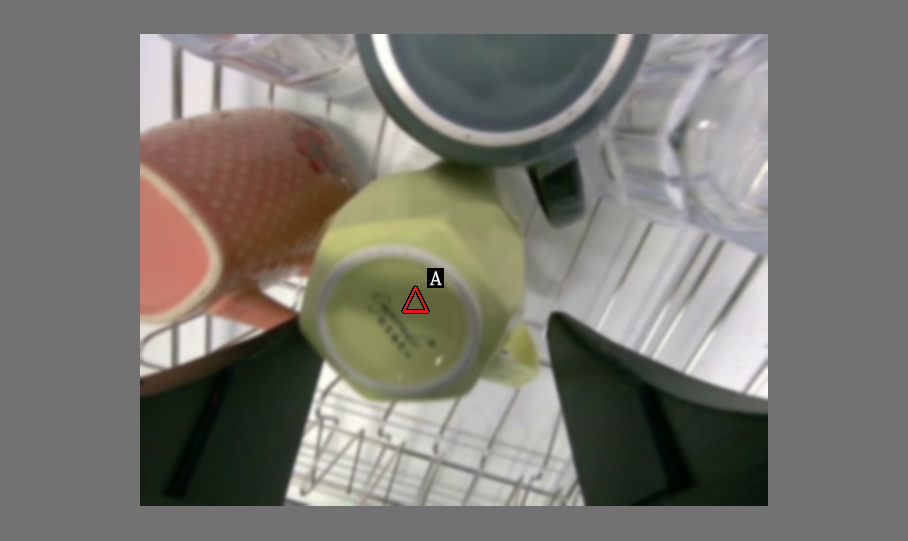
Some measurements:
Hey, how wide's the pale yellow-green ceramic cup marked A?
65 millimetres or so.
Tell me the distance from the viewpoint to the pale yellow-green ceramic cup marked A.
Looks like 103 millimetres.
